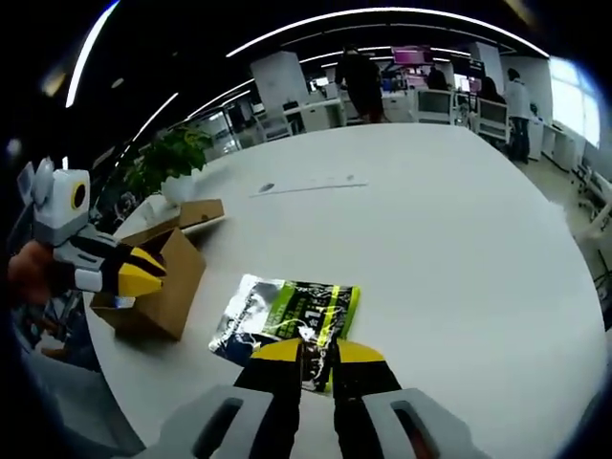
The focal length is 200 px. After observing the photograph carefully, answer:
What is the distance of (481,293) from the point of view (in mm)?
163

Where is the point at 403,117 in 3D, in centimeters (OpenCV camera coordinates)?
(124.2, -181.1, 224.1)

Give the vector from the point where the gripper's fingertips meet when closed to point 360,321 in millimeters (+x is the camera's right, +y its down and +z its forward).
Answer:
(35, 22, 63)

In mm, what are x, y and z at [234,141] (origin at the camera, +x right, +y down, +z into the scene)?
(-2090, -2710, 4456)

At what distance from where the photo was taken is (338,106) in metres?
2.694

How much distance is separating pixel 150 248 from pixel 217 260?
0.502 ft

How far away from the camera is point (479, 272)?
0.181 metres

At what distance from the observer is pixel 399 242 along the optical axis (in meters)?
0.253

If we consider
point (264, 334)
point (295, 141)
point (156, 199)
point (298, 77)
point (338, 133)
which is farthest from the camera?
point (298, 77)

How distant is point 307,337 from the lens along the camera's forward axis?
0.626 ft

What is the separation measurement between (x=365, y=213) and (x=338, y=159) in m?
0.280

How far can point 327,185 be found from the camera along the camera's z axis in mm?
421

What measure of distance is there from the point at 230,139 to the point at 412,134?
5.231m

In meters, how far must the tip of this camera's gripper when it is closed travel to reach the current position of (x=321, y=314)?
0.082

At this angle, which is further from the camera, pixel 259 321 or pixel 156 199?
pixel 156 199

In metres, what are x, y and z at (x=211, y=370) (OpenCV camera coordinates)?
(-0.121, 0.147, 0.180)

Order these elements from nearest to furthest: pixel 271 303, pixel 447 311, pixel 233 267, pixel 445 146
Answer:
pixel 447 311 < pixel 271 303 < pixel 233 267 < pixel 445 146

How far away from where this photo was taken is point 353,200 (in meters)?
0.352

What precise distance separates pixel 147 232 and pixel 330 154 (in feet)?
1.985

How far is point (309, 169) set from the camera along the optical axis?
51.5cm

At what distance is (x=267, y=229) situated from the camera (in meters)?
0.353

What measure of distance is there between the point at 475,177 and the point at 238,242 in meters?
0.505

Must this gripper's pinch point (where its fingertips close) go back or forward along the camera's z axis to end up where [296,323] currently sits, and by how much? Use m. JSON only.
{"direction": "forward", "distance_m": 0.077}

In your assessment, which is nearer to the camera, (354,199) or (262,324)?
(262,324)

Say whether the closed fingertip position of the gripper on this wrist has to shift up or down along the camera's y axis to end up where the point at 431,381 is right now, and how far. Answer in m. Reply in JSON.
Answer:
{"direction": "down", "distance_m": 0.063}

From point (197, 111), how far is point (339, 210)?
6493 millimetres

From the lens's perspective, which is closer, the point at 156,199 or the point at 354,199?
the point at 354,199
